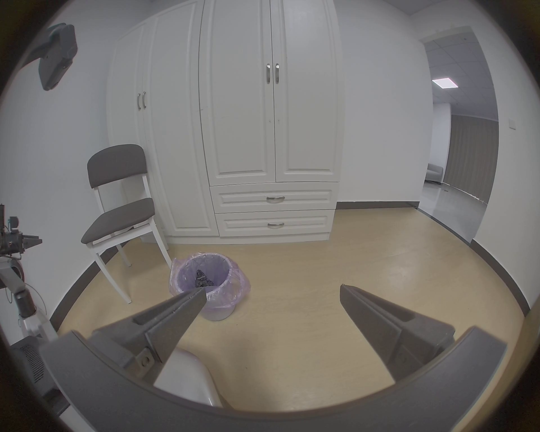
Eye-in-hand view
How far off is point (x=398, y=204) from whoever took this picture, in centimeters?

152.5 cm.

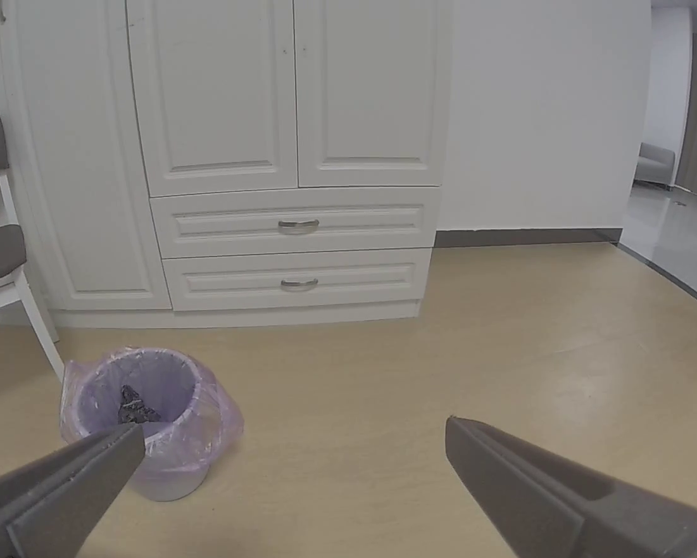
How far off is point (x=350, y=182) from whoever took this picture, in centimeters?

83.9 cm.

